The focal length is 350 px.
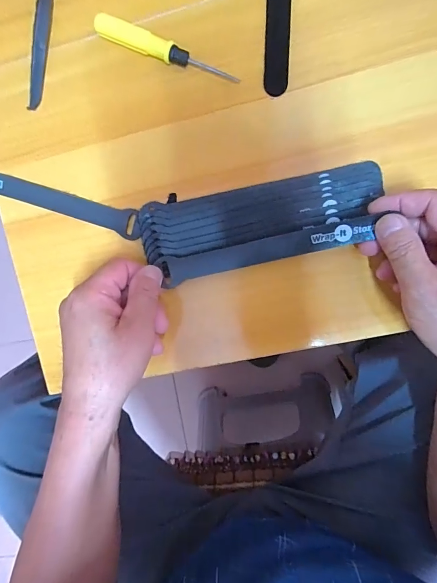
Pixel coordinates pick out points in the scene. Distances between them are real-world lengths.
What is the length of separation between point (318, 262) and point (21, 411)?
0.33 metres

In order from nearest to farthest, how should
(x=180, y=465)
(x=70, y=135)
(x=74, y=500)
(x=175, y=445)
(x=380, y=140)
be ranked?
(x=74, y=500)
(x=380, y=140)
(x=70, y=135)
(x=180, y=465)
(x=175, y=445)

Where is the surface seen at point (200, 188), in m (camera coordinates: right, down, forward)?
(-0.015, -0.089, 0.299)

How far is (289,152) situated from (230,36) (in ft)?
0.34

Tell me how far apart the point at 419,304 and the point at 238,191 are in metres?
0.16

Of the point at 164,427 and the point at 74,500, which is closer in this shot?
the point at 74,500

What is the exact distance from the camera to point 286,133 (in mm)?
284

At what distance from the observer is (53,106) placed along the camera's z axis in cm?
30.4

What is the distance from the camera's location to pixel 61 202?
0.32 metres

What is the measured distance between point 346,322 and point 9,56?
377 millimetres

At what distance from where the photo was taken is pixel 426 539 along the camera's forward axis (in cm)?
32.8

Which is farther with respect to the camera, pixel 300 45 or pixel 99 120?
pixel 99 120

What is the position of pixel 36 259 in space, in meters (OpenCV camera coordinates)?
(-0.170, -0.030, 0.323)

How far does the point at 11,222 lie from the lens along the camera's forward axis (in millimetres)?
319

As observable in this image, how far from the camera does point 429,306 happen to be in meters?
0.22

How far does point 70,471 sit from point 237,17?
36.9 centimetres

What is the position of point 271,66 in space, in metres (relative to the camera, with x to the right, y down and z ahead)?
(0.042, -0.181, 0.279)

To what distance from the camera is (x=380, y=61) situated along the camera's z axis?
0.27 m

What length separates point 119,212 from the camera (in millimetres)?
308

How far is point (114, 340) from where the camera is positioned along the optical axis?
9.61 inches

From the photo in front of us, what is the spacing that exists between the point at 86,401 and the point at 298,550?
23.4 centimetres

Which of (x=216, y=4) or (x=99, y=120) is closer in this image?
(x=216, y=4)

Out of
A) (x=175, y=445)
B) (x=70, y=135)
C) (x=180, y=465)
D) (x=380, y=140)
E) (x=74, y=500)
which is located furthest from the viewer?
(x=175, y=445)
